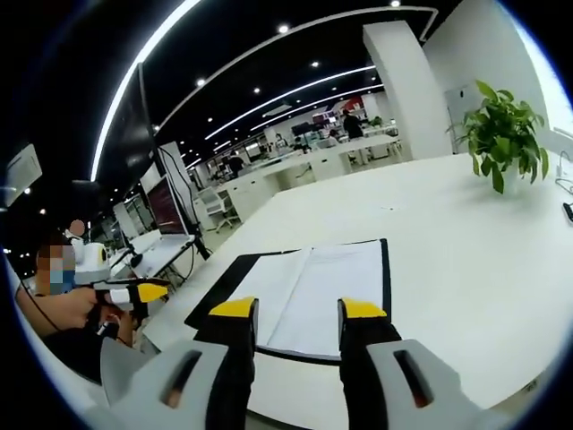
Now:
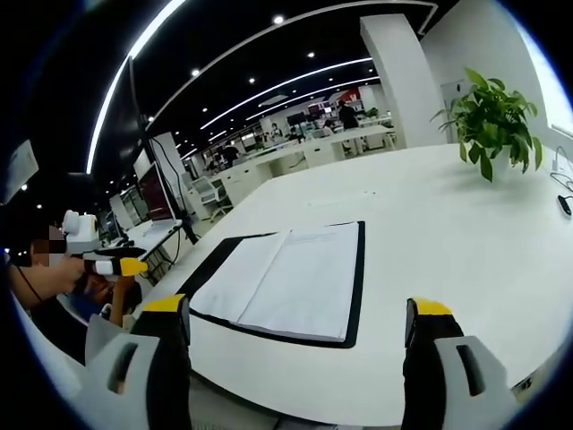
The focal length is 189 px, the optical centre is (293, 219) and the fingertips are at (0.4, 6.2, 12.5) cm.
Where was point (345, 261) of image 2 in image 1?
[371, 279]
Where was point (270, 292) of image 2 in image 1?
[300, 314]
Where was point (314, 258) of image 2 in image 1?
[341, 278]
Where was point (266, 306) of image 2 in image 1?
[298, 329]
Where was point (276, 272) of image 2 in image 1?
[303, 293]
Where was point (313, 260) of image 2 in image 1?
[341, 279]
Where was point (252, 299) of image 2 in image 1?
[281, 321]
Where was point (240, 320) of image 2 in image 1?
[270, 343]
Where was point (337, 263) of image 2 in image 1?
[366, 283]
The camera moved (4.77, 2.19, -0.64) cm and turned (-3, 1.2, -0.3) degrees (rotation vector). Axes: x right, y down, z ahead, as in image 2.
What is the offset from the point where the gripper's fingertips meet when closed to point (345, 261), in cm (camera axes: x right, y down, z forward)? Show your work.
In image 1: (371, 279)
Lens distortion: too large to triangulate
Depth by eye ≈ 34.4 cm
Right of the camera ≈ 9.7 cm
Down from the camera ≈ 7.9 cm
Offset = (right, down, depth) − fingertips = (9.7, 7.9, 34.4) − (0.4, 6.2, 12.5) = (9.3, 1.7, 21.9) cm
If I closed now, would that point be between the fingertips? no
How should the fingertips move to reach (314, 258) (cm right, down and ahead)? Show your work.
In image 1: (341, 278)
Lens distortion: too large to triangulate
Depth by eye ≈ 38.4 cm
Right of the camera ≈ 4.3 cm
Down from the camera ≈ 8.1 cm
Offset = (right, down, depth) − fingertips = (4.3, 8.1, 38.4) − (0.4, 6.2, 12.5) = (3.9, 1.9, 25.9) cm
If I closed now, would that point be between the fingertips? no
